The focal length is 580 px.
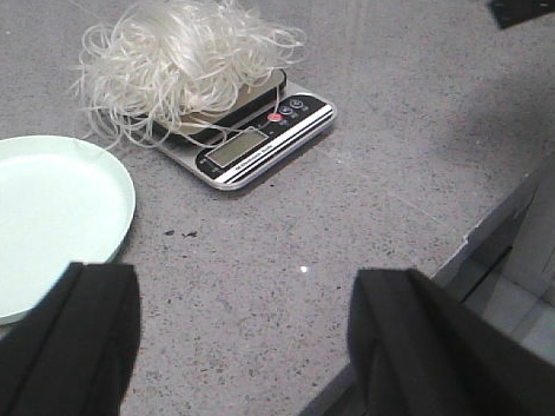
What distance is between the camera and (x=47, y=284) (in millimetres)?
394

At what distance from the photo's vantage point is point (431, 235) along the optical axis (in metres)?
0.44

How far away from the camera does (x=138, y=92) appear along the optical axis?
452 mm

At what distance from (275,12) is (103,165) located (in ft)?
1.09

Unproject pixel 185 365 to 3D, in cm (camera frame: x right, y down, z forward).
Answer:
(-5.6, 9.6, 35.8)

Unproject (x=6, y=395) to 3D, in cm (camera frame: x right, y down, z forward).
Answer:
(-3.5, 2.4, 7.5)

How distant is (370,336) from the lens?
0.332 ft

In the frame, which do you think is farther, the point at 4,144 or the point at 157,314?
the point at 4,144

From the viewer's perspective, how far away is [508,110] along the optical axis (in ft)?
1.80

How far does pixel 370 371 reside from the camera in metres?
0.10

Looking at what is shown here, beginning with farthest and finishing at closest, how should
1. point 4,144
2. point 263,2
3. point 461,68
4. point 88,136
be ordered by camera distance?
1. point 263,2
2. point 461,68
3. point 88,136
4. point 4,144

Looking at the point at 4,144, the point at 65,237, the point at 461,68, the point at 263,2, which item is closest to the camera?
the point at 65,237

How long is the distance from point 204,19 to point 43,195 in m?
0.19

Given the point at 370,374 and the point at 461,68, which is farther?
the point at 461,68

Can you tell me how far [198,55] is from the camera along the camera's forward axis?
450 millimetres

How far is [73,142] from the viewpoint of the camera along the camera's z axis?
0.48 meters

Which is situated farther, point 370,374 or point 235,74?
point 235,74

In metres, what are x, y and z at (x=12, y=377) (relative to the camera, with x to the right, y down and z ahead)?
(-0.036, 0.023, 0.078)

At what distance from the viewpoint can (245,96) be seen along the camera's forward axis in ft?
1.65

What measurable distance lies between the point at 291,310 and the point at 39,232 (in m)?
0.20

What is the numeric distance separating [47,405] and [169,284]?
0.33 meters

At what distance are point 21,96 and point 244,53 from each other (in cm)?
24.2

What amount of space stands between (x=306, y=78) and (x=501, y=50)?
0.22 metres
